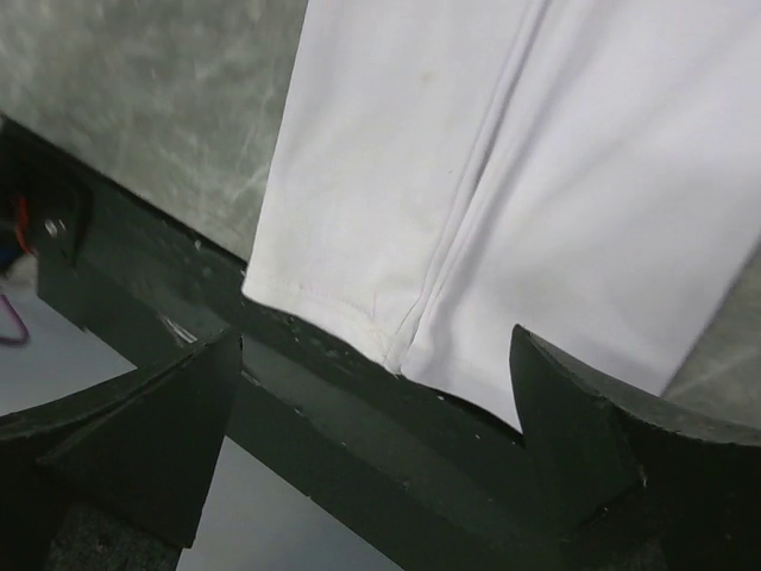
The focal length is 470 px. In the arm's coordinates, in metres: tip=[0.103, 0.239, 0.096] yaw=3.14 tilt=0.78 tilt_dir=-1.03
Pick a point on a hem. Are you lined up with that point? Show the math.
Hem: at (394, 340)
Spot straight below the gripper: (466, 281)
Offset right in the picture ≈ -0.040 m
Offset up in the picture ≈ -0.037 m
Picture right, in the arm's axes = (cos(yaw), sin(yaw)) = (cos(3.14), sin(3.14)) = (-1.000, 0.002)
Picture up, in the arm's axes = (-sin(yaw), cos(yaw)) = (-0.002, -1.000)
Move = offset right × picture right + offset up × picture up = -0.040 × (-1.000, 0.002) + (-0.037) × (-0.002, -1.000) = (0.040, 0.037) m
New position = tip + move = (0.103, 0.239) + (0.040, 0.037) = (0.143, 0.276) m
Distance to move = √(0.040² + 0.037²) = 0.054 m
Lined up (within 0.02 m)? 0.054 ≥ 0.02, so no
